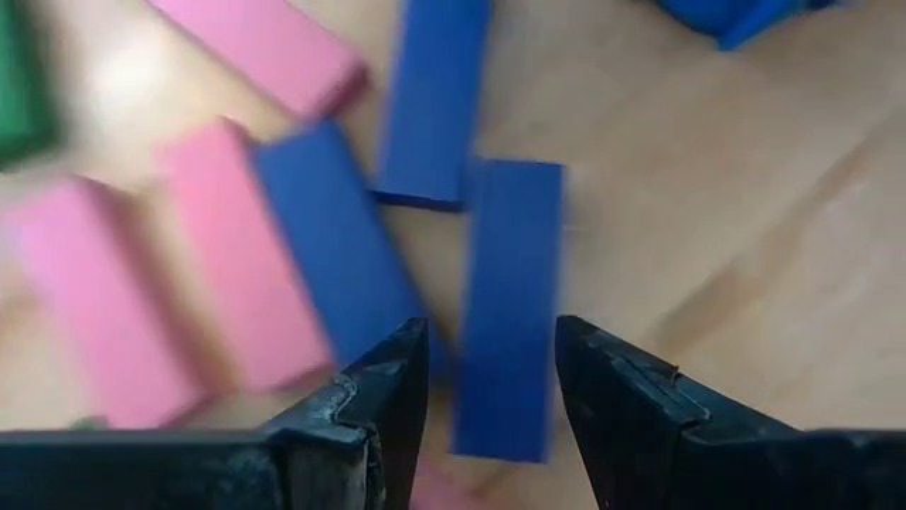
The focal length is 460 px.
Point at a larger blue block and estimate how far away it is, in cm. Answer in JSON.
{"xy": [347, 257], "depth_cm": 11.3}
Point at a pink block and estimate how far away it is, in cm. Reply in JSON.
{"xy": [71, 238], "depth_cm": 11.5}
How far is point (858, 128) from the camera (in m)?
0.126
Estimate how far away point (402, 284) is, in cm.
11.2
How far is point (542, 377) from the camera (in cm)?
10.3
